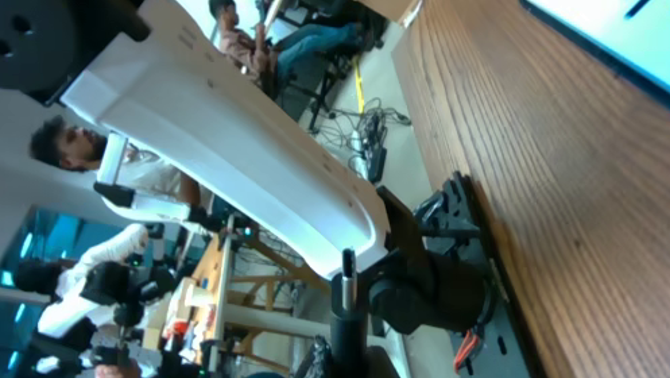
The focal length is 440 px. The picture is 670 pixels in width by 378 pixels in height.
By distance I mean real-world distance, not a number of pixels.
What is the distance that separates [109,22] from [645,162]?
1.137 ft

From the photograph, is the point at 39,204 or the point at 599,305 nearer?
the point at 599,305

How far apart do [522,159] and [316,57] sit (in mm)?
3326

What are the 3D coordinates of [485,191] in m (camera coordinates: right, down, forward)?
(0.161, 0.002, 0.457)

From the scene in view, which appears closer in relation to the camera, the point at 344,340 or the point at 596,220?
the point at 344,340

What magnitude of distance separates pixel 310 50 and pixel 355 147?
3.263ft

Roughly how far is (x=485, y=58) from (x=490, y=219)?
22.0 centimetres

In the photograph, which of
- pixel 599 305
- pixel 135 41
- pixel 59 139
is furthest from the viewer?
pixel 59 139

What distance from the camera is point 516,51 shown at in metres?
0.49

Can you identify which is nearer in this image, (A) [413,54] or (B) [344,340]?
(B) [344,340]

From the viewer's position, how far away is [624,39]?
0.36 metres

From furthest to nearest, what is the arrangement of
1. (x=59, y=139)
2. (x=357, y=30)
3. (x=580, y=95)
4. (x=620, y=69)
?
(x=357, y=30), (x=59, y=139), (x=580, y=95), (x=620, y=69)

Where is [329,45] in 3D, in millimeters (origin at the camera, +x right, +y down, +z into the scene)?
(-35, -1128, 3499)

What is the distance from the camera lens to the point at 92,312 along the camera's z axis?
1.04 meters

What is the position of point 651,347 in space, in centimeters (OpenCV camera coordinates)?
(20.4, 10.2, 26.4)

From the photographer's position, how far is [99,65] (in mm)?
190

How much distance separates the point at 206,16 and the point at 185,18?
12.023 ft

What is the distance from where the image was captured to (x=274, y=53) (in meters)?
3.53

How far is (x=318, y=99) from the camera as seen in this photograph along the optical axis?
3569 mm

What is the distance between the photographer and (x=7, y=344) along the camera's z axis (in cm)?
379.8

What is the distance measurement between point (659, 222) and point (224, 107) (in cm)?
29.2

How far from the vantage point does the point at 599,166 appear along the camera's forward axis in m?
0.34

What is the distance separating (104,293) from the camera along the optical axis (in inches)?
36.68
